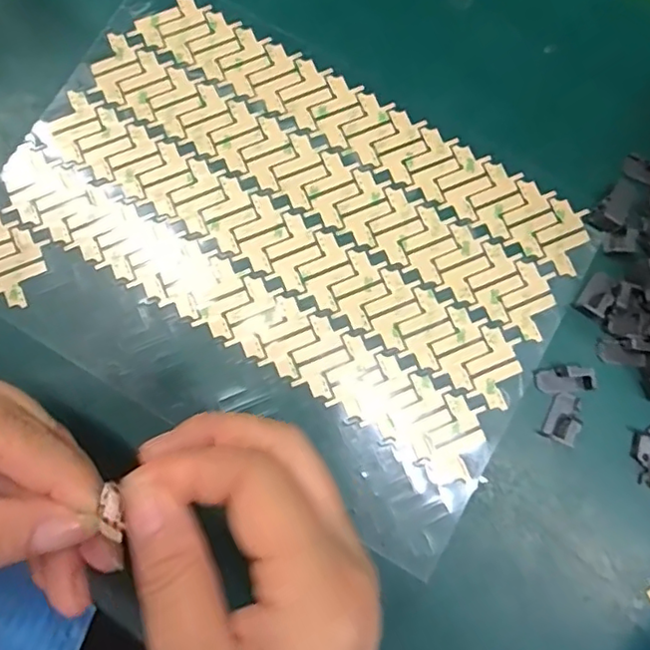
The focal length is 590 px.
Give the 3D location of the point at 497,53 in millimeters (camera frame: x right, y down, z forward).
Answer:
(82, -129, 274)

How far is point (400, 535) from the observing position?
9.72 inches

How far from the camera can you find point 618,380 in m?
0.256

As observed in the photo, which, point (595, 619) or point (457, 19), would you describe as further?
point (457, 19)

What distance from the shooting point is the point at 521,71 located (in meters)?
0.272

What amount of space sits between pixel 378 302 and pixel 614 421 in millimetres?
111

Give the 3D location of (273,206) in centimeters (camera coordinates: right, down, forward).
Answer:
(-2.3, -5.3, 26.1)

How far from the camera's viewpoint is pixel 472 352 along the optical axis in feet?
0.842

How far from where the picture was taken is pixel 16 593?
27.9cm

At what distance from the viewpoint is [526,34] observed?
0.275 metres

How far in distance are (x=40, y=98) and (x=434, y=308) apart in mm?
205

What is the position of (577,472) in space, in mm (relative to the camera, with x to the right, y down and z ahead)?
(106, 61, 254)

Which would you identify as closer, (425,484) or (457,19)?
(425,484)

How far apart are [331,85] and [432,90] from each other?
0.047 meters

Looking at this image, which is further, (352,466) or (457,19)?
(457,19)

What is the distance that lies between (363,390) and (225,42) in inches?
6.83

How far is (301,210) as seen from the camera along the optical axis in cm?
26.1

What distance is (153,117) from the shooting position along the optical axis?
26.6 cm

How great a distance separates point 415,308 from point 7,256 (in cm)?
18.0

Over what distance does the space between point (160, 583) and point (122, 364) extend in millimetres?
117

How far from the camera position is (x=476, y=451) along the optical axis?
0.827 ft
